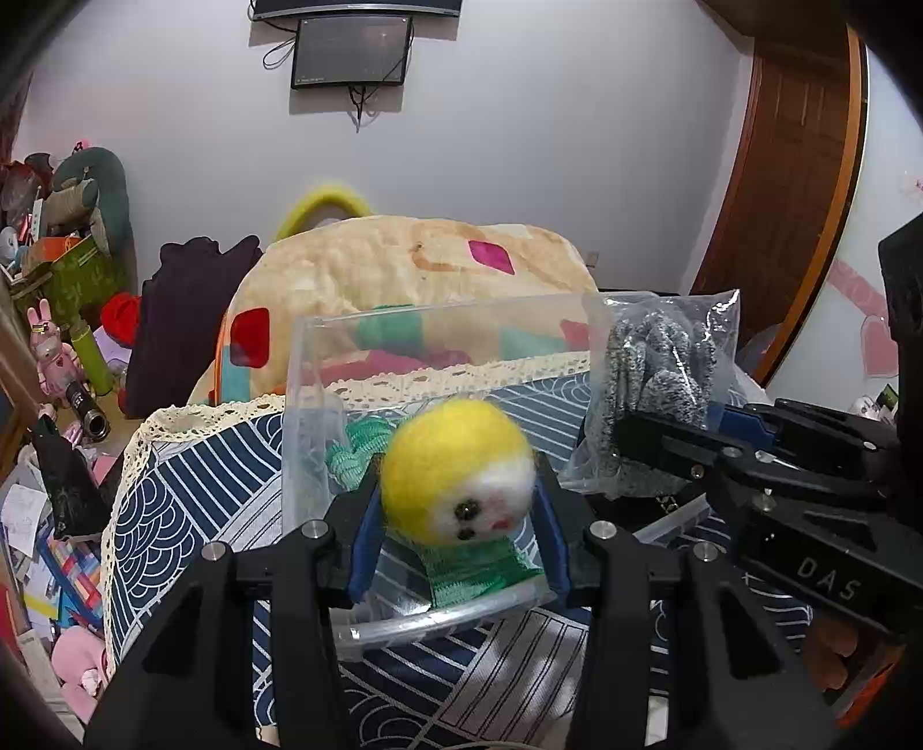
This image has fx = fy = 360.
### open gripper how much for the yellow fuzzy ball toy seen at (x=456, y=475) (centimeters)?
4.2 centimeters.

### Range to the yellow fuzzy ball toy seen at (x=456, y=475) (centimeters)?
8.4 centimeters.

